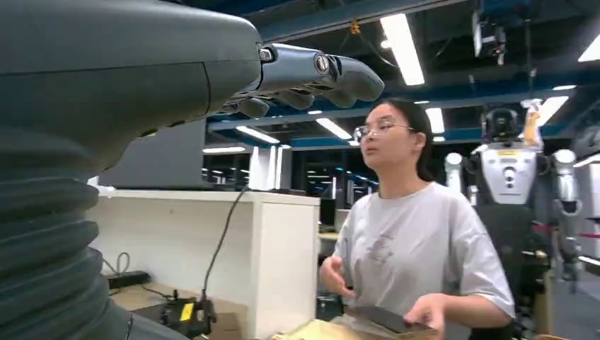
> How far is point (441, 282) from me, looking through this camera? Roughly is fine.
0.63 m
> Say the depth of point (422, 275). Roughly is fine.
0.63 m
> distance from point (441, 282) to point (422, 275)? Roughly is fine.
0.04 m
